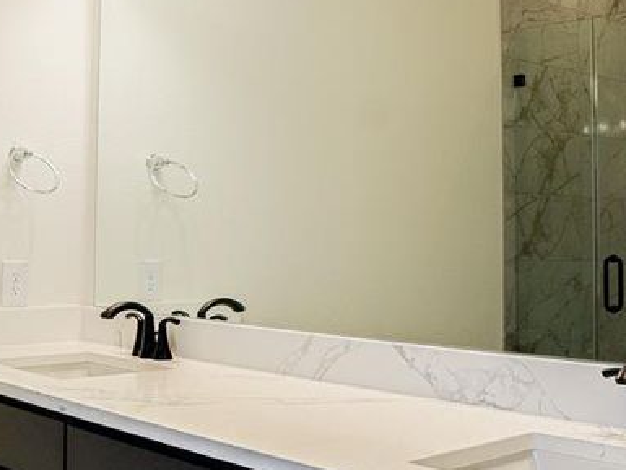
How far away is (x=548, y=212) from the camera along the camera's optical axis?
5.66 ft

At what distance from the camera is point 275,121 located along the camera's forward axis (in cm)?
228

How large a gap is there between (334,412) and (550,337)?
1.26 ft

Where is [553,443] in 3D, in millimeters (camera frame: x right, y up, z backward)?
(355, -305, -1519)

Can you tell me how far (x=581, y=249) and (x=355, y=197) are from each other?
1.82 feet

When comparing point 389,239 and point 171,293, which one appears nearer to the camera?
point 389,239

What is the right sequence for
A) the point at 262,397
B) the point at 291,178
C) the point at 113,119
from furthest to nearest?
the point at 113,119
the point at 291,178
the point at 262,397

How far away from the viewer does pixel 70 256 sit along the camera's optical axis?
8.92 ft

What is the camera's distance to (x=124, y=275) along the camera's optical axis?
2.63 meters

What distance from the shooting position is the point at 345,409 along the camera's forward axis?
1.76m

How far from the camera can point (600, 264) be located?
1640 millimetres

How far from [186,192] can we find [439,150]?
2.65 ft

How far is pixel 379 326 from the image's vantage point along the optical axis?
1.99m

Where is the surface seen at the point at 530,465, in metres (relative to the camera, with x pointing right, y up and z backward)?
(0.33, -0.34, -1.55)

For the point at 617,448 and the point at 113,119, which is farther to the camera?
the point at 113,119

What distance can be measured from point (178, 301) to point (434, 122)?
2.93 ft

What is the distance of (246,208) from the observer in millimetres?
2345

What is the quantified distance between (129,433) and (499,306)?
26.3 inches

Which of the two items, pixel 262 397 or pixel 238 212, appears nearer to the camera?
pixel 262 397

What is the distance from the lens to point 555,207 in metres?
1.71

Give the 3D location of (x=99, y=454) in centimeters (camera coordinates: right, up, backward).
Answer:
(-36, -37, -176)

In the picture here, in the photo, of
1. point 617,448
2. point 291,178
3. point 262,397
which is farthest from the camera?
point 291,178

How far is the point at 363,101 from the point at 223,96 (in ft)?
1.51
